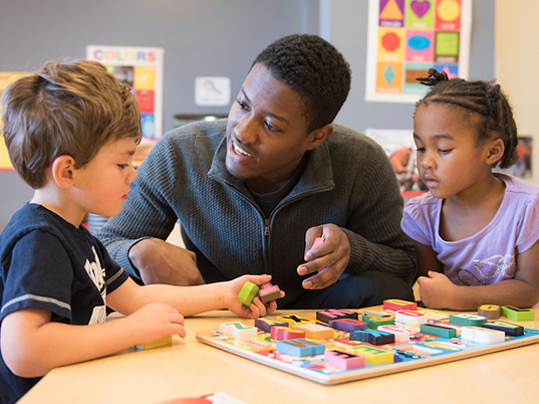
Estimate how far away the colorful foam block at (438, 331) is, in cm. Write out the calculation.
Edges: (420, 327), (456, 334)
True size: about 5.0 cm
Size in the image = sqrt((456 - 420)^2 + (334 - 327)^2) = 37 px
Focal length: about 550 px
Distance from the camera = focal length * true size / size in the image = 550 * 5.0 / 37 = 74.3 cm
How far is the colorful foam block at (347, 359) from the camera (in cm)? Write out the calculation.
Edges: (324, 356), (365, 365)
True size: about 4.5 cm
Size in the image = sqrt((365 - 324)^2 + (365 - 356)^2) = 42 px
Distance from the camera = focal length * true size / size in the image = 550 * 4.5 / 42 = 58.9 cm
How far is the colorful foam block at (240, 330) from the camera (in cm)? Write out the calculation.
Edges: (219, 330), (257, 330)
True size: about 5.1 cm
Size in the image = 257 - 219 = 38 px
Distance from the camera = focal length * true size / size in the image = 550 * 5.1 / 38 = 73.8 cm
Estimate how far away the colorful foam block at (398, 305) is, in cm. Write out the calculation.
Edges: (382, 305), (417, 305)
True size: about 5.8 cm
Size in the image = 417 - 382 = 35 px
Distance from the camera = focal length * true size / size in the image = 550 * 5.8 / 35 = 91.1 cm
